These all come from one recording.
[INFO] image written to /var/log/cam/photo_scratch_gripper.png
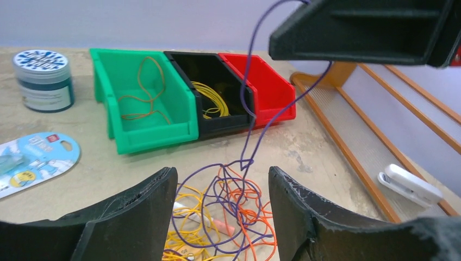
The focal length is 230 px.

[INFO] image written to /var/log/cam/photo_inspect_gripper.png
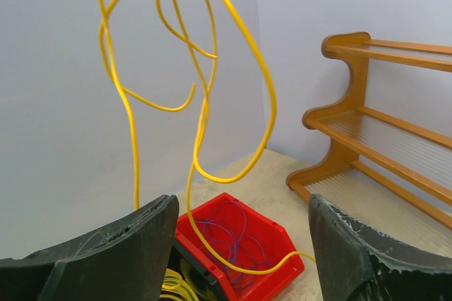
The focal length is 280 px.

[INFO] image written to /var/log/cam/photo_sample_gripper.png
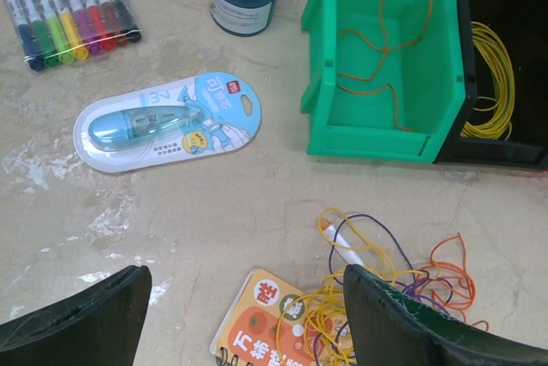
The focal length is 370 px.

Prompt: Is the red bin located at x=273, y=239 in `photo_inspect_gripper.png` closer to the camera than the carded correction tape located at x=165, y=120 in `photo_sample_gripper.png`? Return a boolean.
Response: False

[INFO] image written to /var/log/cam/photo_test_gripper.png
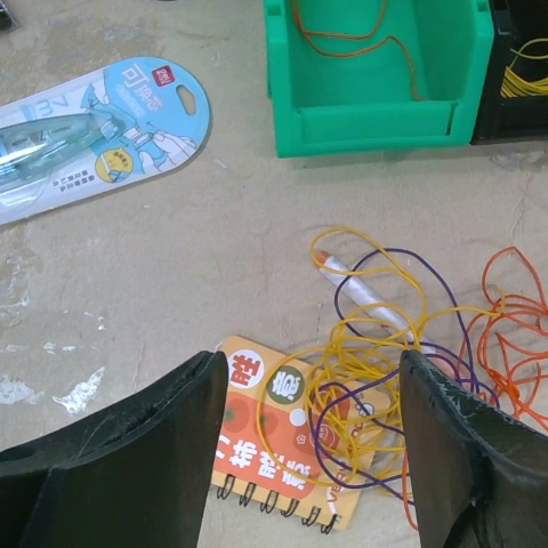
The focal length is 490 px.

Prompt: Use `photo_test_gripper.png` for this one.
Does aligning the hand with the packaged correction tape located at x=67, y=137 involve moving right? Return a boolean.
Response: False

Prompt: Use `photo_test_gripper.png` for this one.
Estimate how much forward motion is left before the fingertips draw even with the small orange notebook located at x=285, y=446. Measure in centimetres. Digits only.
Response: 3.4

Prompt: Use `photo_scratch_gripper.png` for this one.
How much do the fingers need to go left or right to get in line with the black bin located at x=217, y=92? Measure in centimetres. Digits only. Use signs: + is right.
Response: -2.8

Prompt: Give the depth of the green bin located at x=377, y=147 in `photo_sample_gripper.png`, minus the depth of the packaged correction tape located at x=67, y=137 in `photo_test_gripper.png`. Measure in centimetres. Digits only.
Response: 4.4

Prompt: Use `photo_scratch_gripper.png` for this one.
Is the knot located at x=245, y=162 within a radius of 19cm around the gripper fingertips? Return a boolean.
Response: False

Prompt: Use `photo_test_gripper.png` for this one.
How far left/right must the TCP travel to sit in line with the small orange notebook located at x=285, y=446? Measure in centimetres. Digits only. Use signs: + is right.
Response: -2.1

